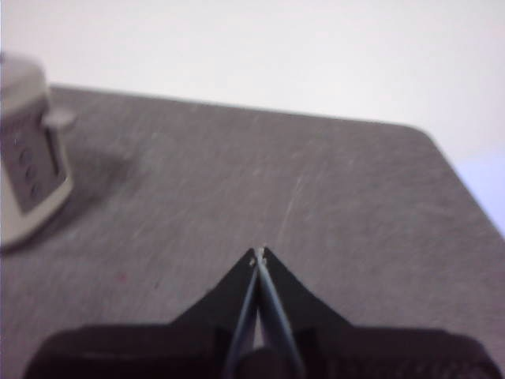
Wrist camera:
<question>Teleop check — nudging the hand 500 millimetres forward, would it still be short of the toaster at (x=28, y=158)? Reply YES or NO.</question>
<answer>NO</answer>
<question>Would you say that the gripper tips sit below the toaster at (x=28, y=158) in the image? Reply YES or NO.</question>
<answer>YES.</answer>
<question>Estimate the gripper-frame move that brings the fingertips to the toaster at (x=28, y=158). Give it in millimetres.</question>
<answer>Go 231 millimetres to the left, 29 millimetres down and 241 millimetres forward.</answer>
